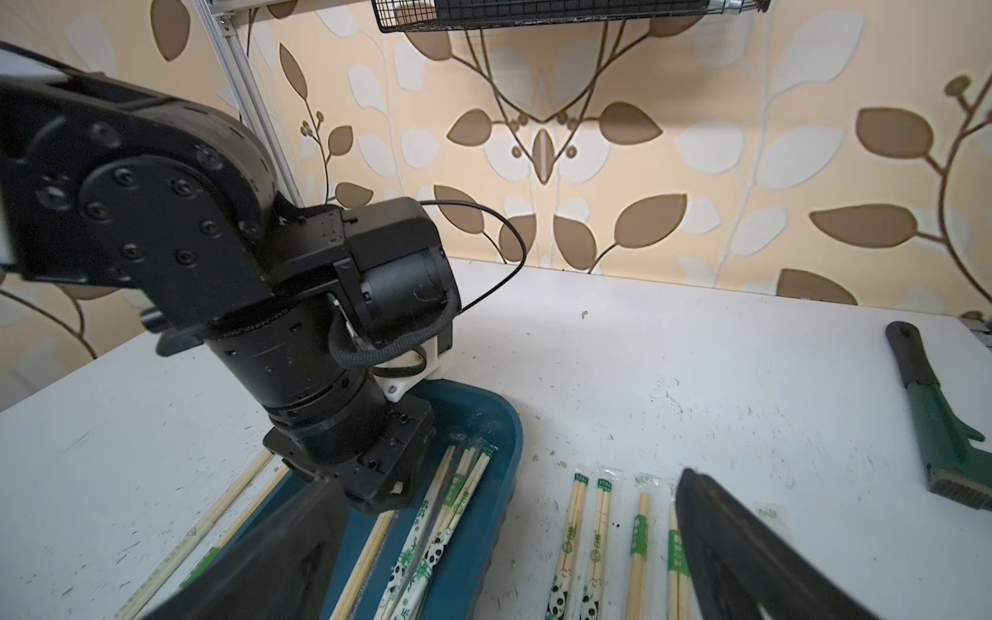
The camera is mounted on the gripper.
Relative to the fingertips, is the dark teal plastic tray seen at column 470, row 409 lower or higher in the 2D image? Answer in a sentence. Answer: The dark teal plastic tray seen at column 470, row 409 is higher in the 2D image.
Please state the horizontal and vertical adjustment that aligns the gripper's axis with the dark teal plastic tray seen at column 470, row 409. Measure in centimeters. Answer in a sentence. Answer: It's 3.3 cm to the left and 13.9 cm down.
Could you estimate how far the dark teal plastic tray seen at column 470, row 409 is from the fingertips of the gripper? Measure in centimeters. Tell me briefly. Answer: About 23.4 cm straight-line.
